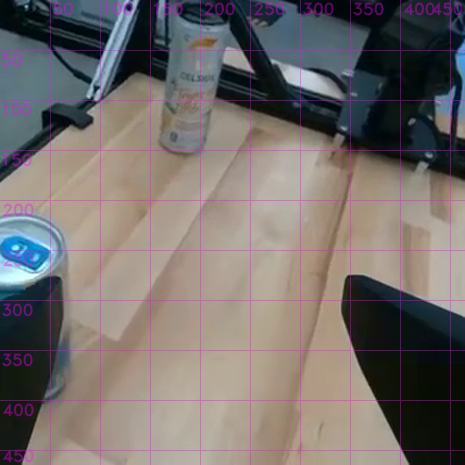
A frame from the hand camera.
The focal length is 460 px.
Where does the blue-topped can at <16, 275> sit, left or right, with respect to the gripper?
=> My answer: left.
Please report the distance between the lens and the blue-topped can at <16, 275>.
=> That's 23.0 centimetres.
